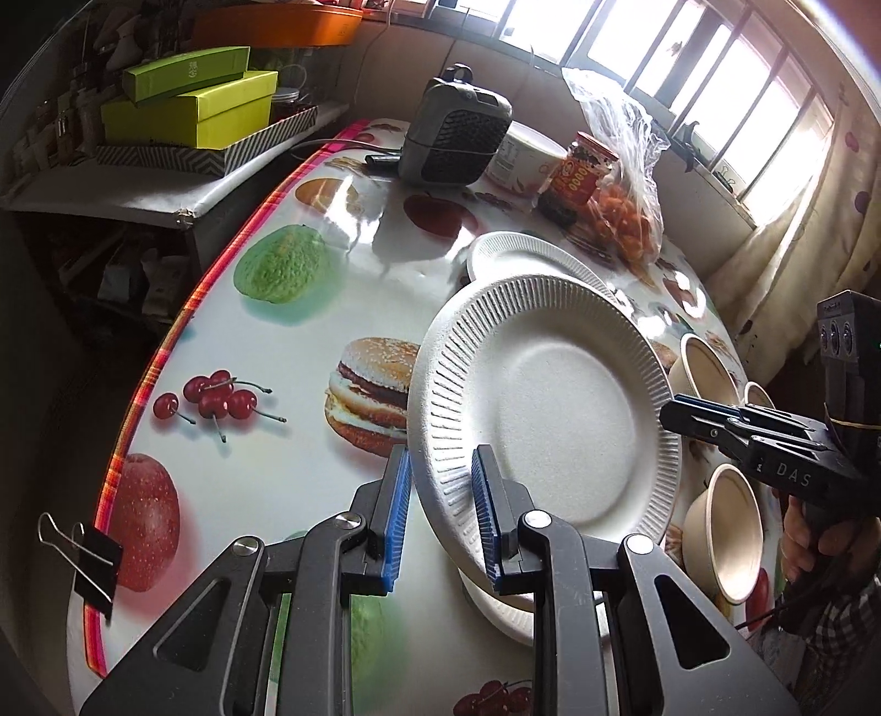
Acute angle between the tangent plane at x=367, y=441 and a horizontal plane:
0 deg
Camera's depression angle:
51 deg
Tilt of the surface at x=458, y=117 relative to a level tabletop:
89 deg
